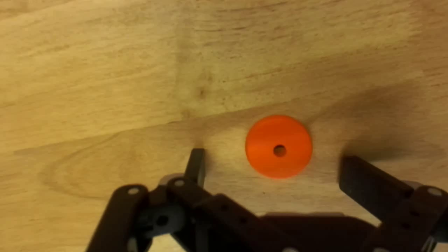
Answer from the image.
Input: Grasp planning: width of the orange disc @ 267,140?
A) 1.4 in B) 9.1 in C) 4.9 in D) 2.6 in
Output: A
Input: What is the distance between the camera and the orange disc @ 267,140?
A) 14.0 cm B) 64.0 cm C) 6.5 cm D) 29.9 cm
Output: A
